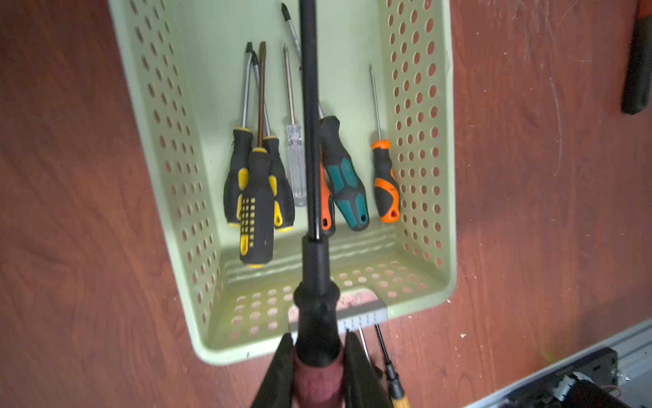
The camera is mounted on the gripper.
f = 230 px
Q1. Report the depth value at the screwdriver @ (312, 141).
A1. 7.5cm

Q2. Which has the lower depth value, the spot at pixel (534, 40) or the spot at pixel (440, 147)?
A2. the spot at pixel (440, 147)

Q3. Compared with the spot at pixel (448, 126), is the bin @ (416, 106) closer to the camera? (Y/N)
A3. N

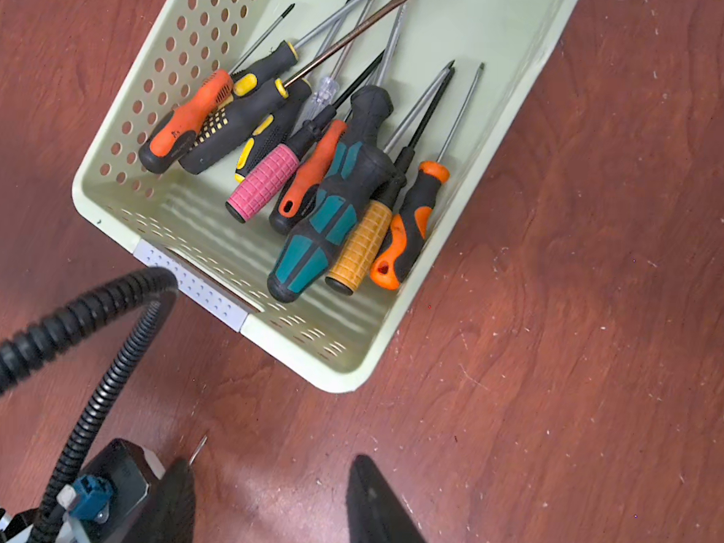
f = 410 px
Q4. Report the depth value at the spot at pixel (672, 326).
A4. 26.8cm

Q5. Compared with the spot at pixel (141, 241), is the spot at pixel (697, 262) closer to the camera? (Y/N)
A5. N

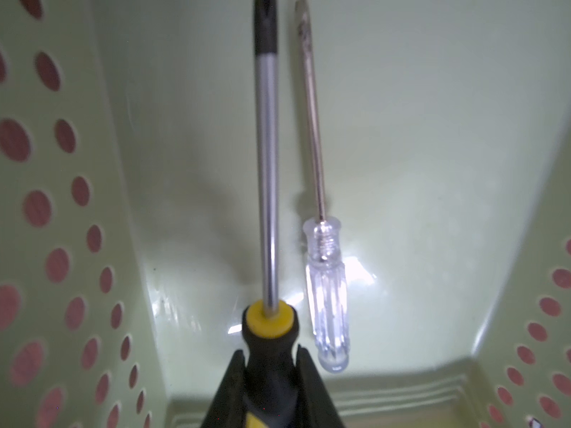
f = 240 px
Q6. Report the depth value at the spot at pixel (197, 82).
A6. 8.7cm

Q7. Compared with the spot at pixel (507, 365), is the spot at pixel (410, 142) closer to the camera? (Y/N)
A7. Y

